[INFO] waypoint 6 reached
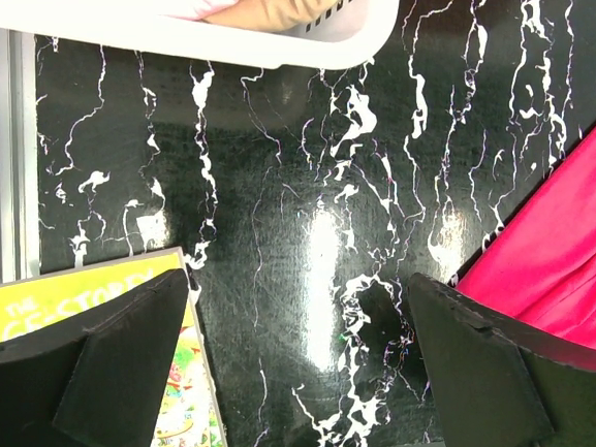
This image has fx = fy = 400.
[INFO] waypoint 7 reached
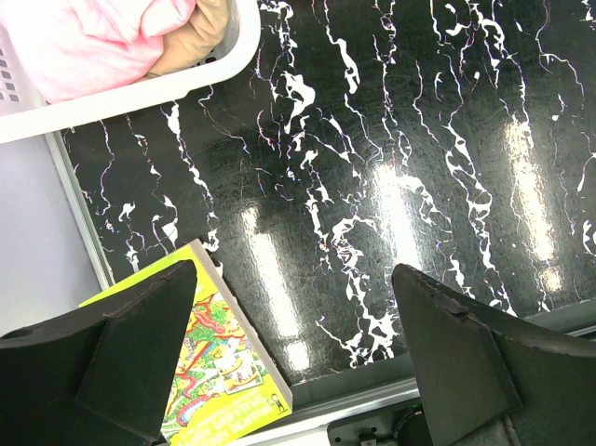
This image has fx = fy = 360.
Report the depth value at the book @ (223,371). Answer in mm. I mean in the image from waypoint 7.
The depth is 355 millimetres.
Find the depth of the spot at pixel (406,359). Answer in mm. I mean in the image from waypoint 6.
I'd estimate 351 millimetres.
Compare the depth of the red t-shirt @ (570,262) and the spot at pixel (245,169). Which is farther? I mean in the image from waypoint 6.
The red t-shirt @ (570,262).
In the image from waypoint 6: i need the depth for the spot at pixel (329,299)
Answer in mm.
332 millimetres from the camera.
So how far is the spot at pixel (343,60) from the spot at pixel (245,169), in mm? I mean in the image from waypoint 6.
Around 124 millimetres.
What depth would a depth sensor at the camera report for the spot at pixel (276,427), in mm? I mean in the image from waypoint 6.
Maybe 330 millimetres.
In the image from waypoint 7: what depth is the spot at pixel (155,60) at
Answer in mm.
Roughly 302 millimetres.
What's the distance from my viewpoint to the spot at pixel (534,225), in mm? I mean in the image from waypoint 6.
Looks like 364 millimetres.
